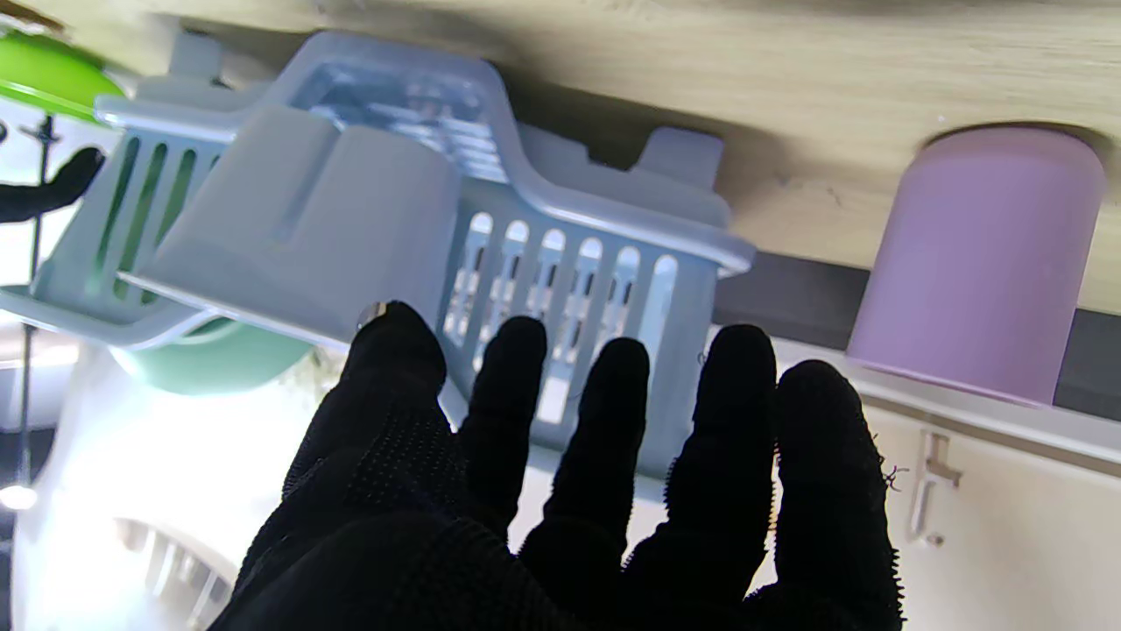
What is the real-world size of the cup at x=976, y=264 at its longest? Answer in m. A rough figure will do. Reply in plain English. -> The object referred to as the cup at x=976, y=264 is roughly 0.11m long.
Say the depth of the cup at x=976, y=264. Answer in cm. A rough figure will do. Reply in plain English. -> The range from the camera to the cup at x=976, y=264 is 18cm.
